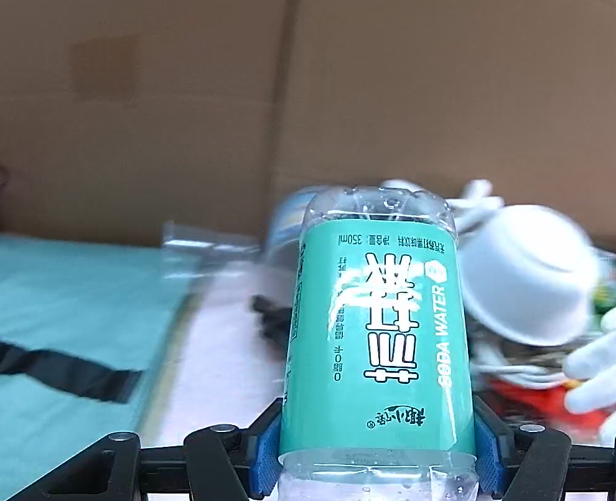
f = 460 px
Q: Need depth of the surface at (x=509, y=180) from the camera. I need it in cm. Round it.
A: 37 cm.
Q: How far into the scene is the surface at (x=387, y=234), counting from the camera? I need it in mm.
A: 136 mm.
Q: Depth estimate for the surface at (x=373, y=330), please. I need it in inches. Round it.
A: 5 in.
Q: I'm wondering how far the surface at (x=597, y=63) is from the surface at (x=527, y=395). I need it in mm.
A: 273 mm.
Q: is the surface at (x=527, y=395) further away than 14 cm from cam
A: Yes.
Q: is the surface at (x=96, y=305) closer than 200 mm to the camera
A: No.
